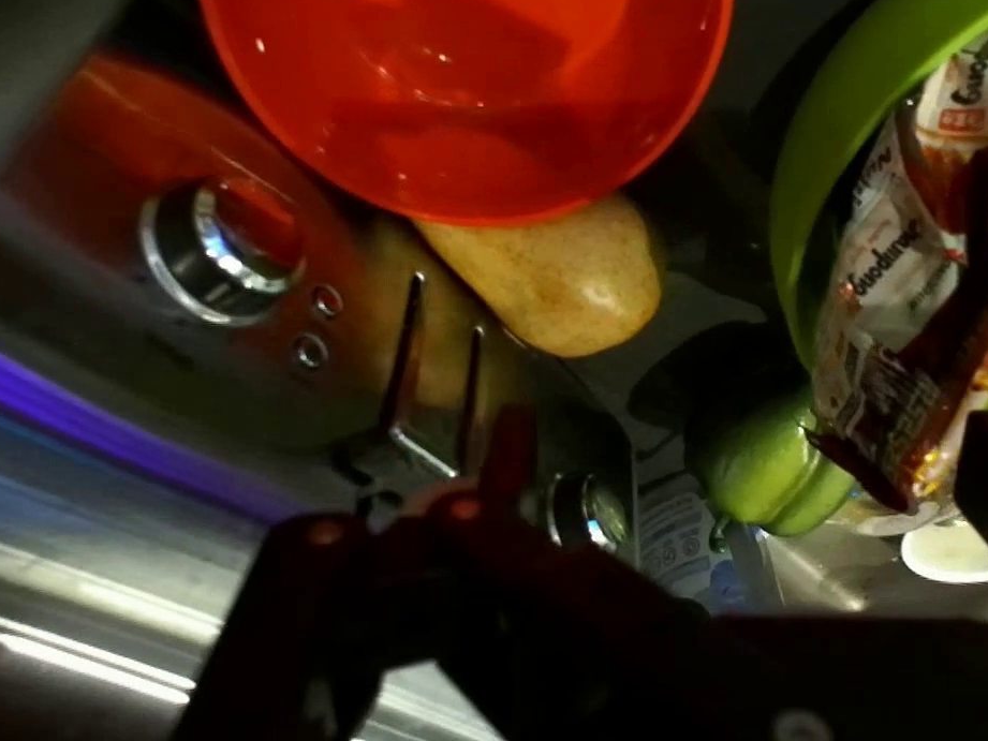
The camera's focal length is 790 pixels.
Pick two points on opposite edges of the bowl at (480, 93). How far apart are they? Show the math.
Actual span ≈ 13.0 cm
Edge pixels: (244, 97), (702, 97)
Apparent span = 702 − 244 = 458 px
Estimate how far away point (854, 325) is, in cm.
20.5
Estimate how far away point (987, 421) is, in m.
0.152
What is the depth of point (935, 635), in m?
0.093
